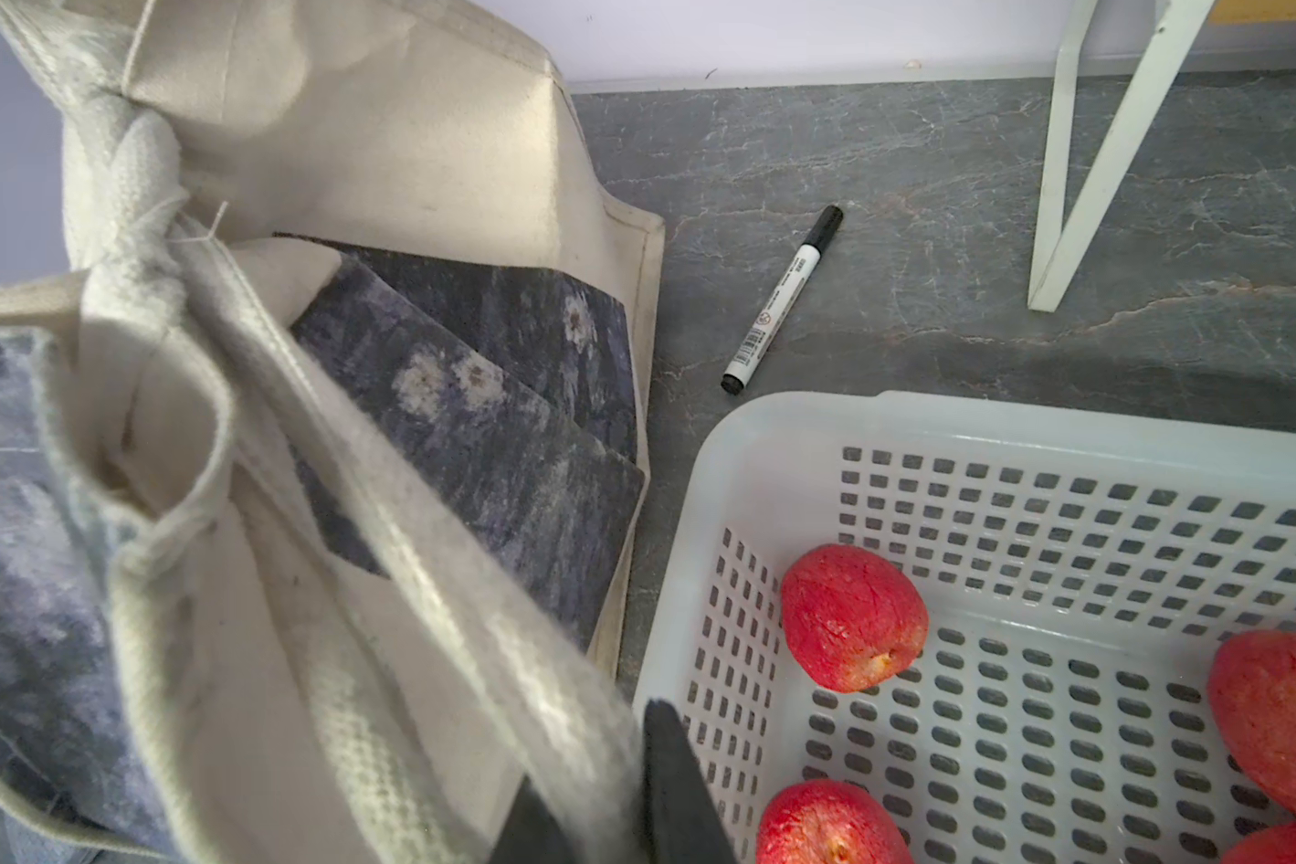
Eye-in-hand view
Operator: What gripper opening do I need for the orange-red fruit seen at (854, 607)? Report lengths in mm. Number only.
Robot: 53
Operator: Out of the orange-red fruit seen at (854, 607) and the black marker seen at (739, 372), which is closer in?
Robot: orange-red fruit
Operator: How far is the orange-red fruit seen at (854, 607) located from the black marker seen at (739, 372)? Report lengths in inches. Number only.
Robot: 6.0
